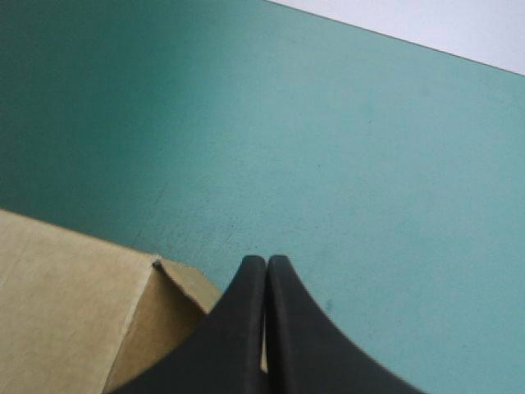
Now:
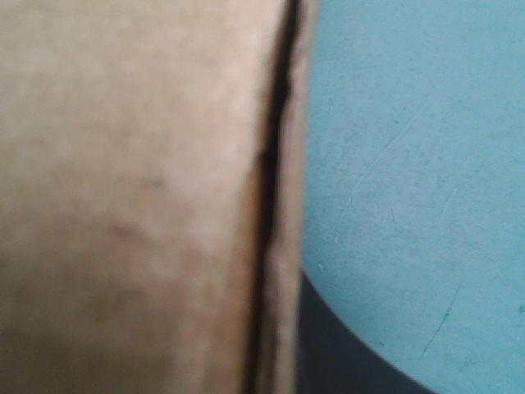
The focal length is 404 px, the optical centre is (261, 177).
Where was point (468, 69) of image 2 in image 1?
[272, 197]
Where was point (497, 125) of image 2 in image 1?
[287, 227]
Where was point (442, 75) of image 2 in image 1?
[259, 200]
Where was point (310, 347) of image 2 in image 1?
on the gripper
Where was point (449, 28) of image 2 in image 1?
[263, 175]
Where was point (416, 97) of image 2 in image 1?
[245, 213]
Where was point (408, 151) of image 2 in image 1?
[241, 243]
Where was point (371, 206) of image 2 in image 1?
[221, 276]
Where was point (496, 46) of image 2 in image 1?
[287, 185]
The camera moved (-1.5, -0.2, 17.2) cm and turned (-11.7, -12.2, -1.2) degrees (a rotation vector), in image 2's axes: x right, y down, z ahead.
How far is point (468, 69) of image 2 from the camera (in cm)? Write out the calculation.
Same point in image 1: (272, 197)
Lens distortion: small
Without the rotation = (272, 197) rotated by (11.7, 12.2, 1.2) degrees = (361, 114)
Parallax in x = 361 - 468 = -107 px
Pixels from centre = 361 - 261 = 100 px
Depth = (focal length * move right - pixels from centre * move ahead) / parallax = (404 * (-1.5) - 100 * 17.2) / (-107) = (-606 - 1720) / (-107) = -2326 / (-107) = 21.7 cm
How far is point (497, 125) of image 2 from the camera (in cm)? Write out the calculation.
Same point in image 1: (287, 227)
Lens distortion: small
Without the rotation = (287, 227) rotated by (11.7, 12.2, 1.2) degrees = (376, 146)
Parallax in x = 376 - 497 = -121 px
Pixels from centre = 376 - 261 = 115 px
Depth = (focal length * move right - pixels from centre * move ahead) / parallax = (404 * (-1.5) - 115 * 17.2) / (-121) = (-606 - 1978) / (-121) = -2584 / (-121) = 21.4 cm
